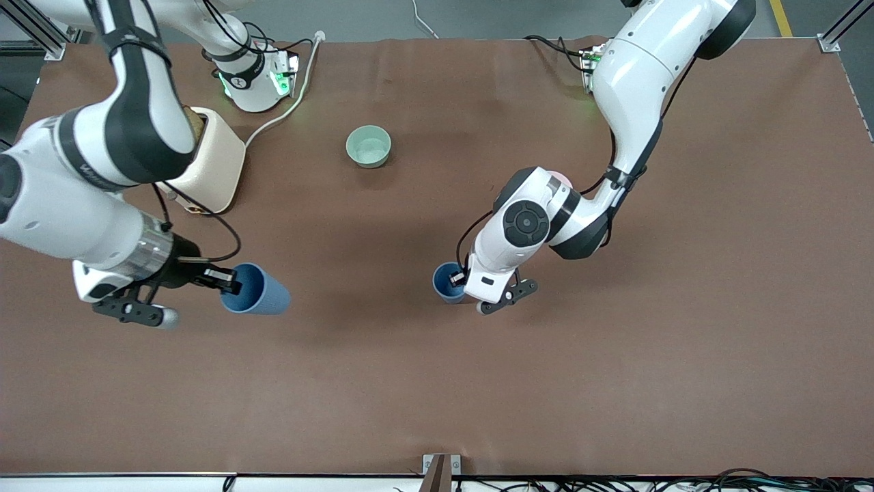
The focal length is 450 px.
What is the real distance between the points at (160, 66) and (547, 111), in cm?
100.1
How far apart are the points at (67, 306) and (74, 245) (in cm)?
83.0
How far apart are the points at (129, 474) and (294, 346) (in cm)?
42.3
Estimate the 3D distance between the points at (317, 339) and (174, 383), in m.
0.337
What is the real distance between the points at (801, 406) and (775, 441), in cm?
10.4
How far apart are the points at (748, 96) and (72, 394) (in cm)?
191.0
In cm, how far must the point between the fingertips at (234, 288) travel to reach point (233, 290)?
2.5
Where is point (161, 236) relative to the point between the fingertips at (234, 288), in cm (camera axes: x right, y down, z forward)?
-0.5, -8.5, -19.4
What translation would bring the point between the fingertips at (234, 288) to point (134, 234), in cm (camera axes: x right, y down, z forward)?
-1.2, -8.6, -23.3
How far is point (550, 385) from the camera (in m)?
1.016
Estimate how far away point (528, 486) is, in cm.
95.6
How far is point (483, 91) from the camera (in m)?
1.295
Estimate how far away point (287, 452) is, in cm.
97.9
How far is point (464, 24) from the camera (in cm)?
247.0
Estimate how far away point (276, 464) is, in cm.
97.1
